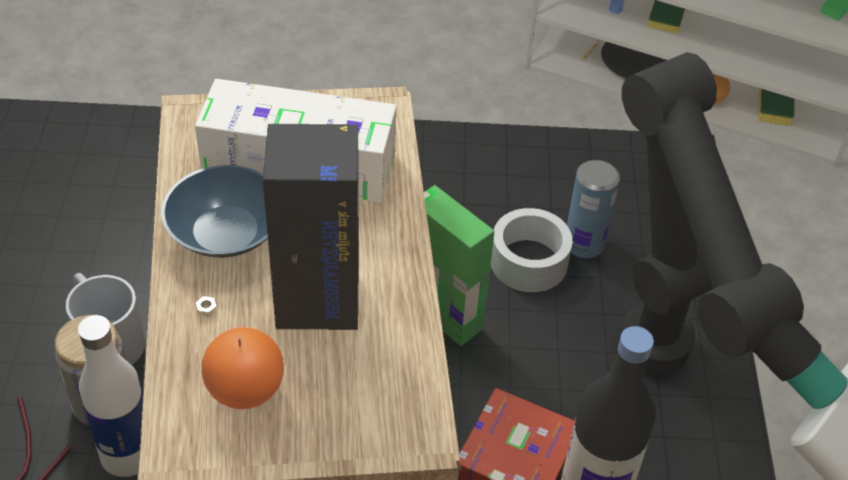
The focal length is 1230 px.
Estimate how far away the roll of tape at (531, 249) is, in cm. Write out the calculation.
Actual size: about 11.0 cm
Endpoints: (527, 291), (535, 209)
Size in the image = sqrt((535 - 527)^2 + (291 - 209)^2) = 82 px
Depth = focal length * actual size / size in the image = 1230 * 11.0 / 82 = 165.0 cm
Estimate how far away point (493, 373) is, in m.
1.471
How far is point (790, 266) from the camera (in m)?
2.461
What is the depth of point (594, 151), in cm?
173.1
